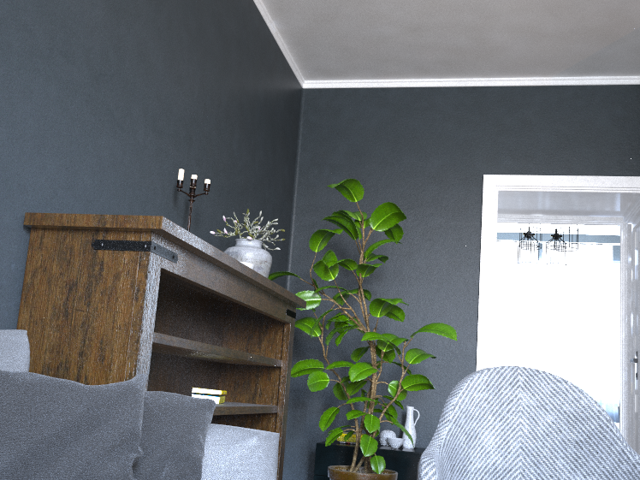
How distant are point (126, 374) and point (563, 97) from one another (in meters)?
4.14

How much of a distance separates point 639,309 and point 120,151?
167 inches

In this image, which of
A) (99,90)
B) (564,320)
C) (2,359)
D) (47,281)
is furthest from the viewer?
(564,320)

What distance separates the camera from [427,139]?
5.49m

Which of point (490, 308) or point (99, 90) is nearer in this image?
point (99, 90)

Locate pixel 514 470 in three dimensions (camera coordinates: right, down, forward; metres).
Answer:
(0.51, 0.61, 1.99)

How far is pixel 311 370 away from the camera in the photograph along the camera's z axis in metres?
4.46

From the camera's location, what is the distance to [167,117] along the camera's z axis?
3.36 m

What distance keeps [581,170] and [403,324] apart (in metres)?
1.61

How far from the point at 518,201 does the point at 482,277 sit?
0.90 m

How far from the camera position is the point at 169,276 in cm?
320

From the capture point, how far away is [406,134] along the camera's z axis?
553 centimetres

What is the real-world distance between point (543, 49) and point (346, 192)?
5.64 ft

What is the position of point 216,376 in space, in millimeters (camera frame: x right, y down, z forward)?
(-542, 710, 3943)

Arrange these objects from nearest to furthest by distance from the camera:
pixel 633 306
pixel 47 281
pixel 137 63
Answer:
pixel 47 281, pixel 137 63, pixel 633 306

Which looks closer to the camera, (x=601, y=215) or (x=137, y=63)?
(x=137, y=63)

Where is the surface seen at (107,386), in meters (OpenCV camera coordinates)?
(-0.43, 0.29, 1.51)

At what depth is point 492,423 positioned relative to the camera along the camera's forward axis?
2.01 m

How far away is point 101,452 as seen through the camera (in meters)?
1.41

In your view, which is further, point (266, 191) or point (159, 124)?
point (266, 191)

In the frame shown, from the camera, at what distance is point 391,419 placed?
4.25 m

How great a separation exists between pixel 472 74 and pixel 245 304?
3.03m

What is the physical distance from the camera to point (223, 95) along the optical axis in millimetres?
4068
